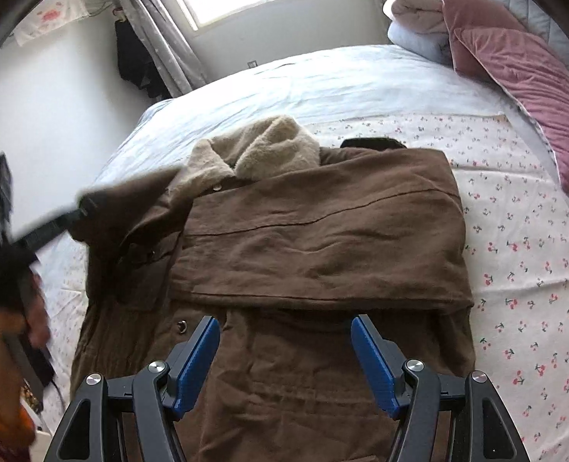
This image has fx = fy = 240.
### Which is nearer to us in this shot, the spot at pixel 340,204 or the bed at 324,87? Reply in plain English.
That would be the spot at pixel 340,204.

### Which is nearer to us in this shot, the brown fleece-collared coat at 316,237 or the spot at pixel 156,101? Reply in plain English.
That would be the brown fleece-collared coat at 316,237.

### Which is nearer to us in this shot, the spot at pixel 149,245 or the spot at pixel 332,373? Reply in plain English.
That would be the spot at pixel 332,373.

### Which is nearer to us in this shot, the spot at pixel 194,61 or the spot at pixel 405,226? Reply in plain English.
That would be the spot at pixel 405,226.

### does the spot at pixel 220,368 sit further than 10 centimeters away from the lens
Yes.

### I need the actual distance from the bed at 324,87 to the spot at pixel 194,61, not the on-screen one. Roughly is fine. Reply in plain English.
The distance is about 183 centimeters.

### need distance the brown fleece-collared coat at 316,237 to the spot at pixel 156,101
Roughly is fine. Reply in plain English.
About 239 centimeters.

